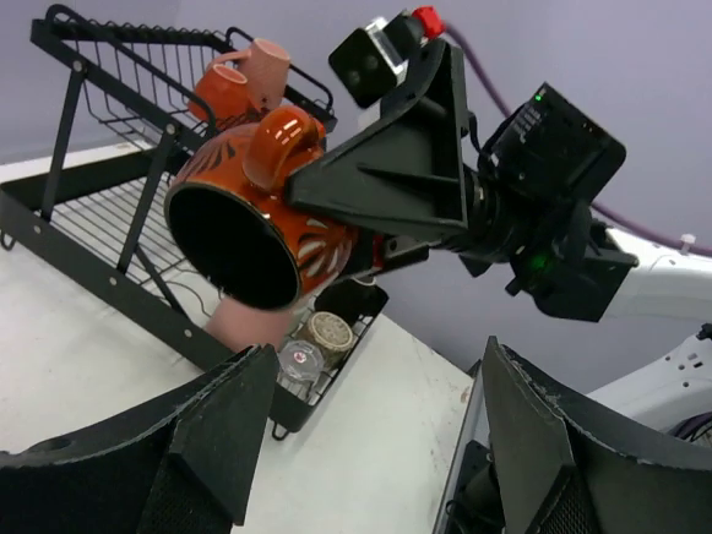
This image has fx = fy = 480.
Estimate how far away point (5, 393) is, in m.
0.41
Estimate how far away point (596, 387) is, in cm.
81.7
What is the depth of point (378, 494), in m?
0.55
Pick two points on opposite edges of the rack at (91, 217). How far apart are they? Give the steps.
Real size: about 30.3 cm
Edges: (112, 307), (140, 26)
Apparent size = sqrt((140 - 112)^2 + (307 - 26)^2) = 282 px
